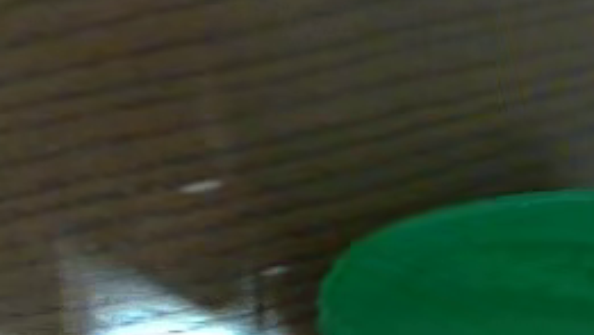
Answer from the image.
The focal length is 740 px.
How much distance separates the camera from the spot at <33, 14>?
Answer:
Looks like 0.099 m.
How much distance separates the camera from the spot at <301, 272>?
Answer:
Looks like 0.116 m.
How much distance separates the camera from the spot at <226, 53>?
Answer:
Looks like 0.106 m.
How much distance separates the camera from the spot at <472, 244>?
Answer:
Looks like 0.104 m.
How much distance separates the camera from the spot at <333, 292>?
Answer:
Looks like 0.099 m.
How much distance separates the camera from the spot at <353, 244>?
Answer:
Looks like 0.110 m.
